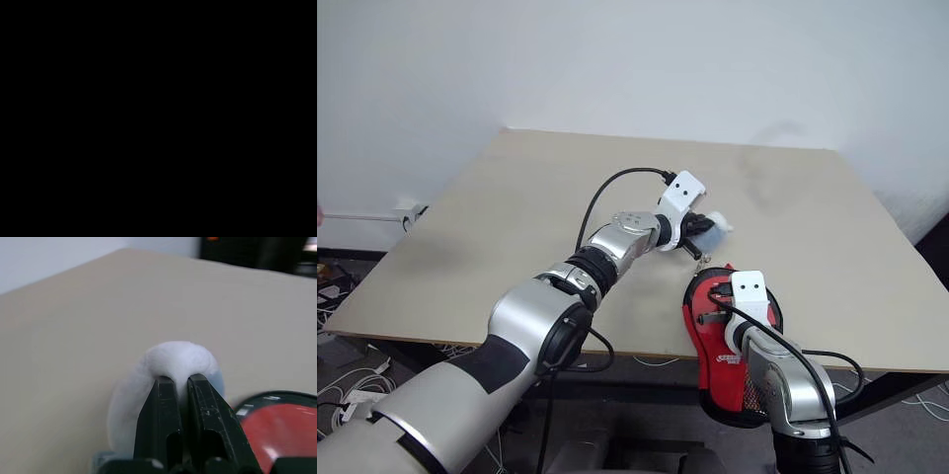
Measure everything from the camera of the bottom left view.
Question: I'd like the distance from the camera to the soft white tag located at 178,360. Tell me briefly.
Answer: Its depth is about 91 millimeters.

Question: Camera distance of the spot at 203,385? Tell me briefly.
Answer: About 78 millimeters from the camera.

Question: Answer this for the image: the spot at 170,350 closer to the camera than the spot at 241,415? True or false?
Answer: true

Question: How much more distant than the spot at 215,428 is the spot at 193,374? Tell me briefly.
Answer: By about 29 millimeters.

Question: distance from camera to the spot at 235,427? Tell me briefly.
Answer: 60 millimeters or so.

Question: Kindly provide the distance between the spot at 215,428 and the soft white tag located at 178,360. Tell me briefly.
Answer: It's about 38 millimeters.

